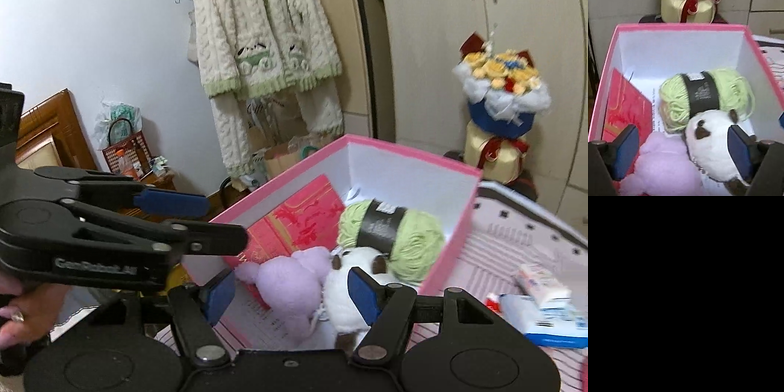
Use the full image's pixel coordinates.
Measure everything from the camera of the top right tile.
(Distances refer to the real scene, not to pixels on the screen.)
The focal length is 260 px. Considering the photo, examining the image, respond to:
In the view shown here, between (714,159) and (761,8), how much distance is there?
100.0 cm

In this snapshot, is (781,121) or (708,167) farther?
(708,167)

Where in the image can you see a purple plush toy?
(667, 171)

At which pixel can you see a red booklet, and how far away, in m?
[626, 109], 0.330 m

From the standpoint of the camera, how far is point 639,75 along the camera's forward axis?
43.9cm

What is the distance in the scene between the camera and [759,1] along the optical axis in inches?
42.36

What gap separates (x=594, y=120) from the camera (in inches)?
9.54

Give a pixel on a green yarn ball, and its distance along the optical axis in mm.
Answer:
(709, 95), 336 mm

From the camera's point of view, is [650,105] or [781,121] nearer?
[781,121]

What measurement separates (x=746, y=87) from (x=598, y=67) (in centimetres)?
96.3

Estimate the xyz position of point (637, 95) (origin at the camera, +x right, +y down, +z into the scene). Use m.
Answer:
(-0.071, -0.002, 0.371)

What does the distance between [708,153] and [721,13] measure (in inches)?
36.14

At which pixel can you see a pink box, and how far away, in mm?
(605, 78), 297 mm

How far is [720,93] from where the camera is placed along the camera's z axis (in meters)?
0.339

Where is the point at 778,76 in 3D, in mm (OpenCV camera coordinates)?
(182, -39, 485)

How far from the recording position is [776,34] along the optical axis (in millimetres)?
1219

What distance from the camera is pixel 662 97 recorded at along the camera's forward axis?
33.4 cm

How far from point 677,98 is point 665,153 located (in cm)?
7.6

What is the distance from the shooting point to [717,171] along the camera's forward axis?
0.292m

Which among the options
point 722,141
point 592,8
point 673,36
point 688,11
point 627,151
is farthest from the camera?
point 592,8

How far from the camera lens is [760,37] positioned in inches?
24.72
